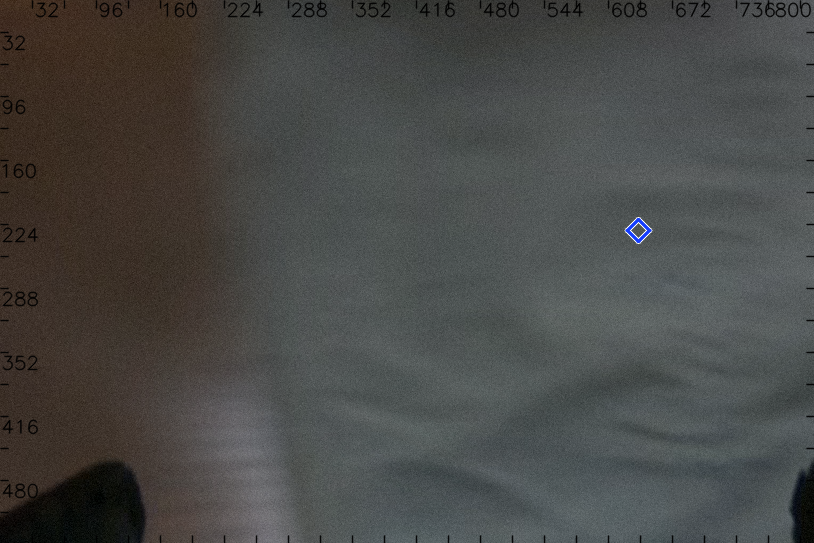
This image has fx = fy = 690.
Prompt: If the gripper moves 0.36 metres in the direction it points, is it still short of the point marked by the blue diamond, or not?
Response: no

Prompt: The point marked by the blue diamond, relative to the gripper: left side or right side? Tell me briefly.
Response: Right, no doubt.

